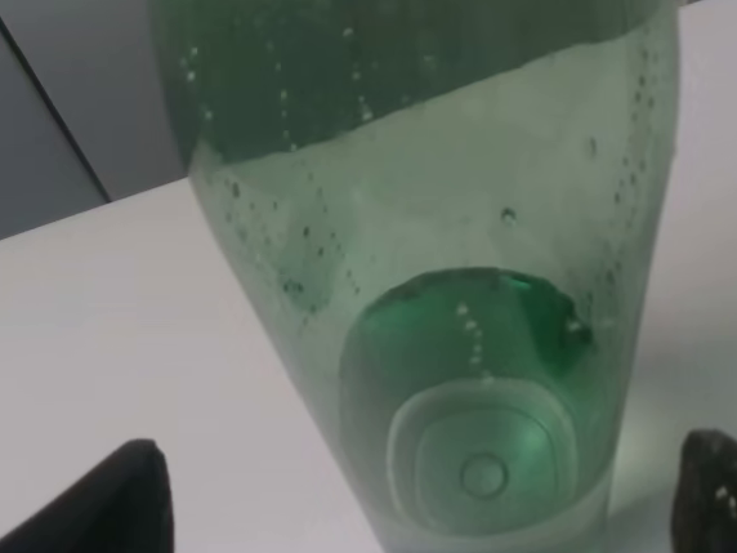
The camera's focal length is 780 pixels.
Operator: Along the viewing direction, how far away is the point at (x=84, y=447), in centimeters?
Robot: 26.3 centimeters
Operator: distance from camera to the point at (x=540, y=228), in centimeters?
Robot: 28.3 centimeters
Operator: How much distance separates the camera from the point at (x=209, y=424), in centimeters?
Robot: 25.9 centimeters
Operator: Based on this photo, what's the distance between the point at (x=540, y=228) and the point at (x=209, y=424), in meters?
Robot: 0.134 meters
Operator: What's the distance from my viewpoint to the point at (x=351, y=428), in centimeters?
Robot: 24.7 centimeters
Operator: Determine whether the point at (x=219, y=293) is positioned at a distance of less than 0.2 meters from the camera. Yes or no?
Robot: no
